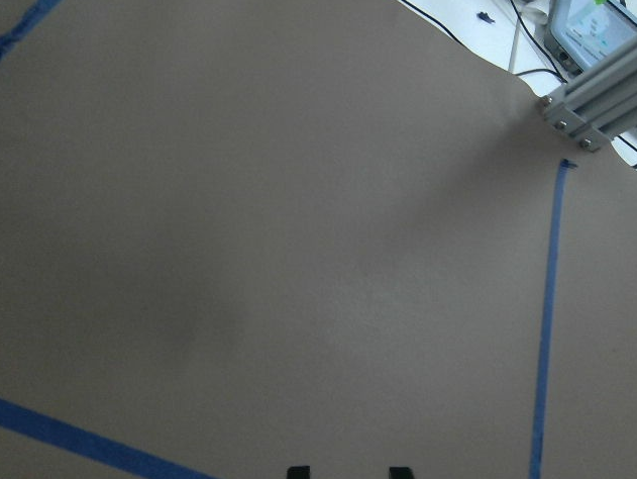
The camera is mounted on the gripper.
Give the depth of point <213, 334> relative to the camera. Give it in cm. Approximately 24.7 cm.
Where along the depth axis is point <356, 458>, counting from the camera in cm? 25.6 cm from the camera.
How far are point <54, 196> and point <224, 256> from each other in cm? Straight line: 9.1 cm.
Is it more than 10 cm from the camera to point <249, 411>? yes
Of the two, point <536, 159> and point <458, 450>, which is closest to the camera? Pretty sure it's point <458, 450>.
From the camera, how far is point <224, 256> in cm? Maybe 26.5 cm.
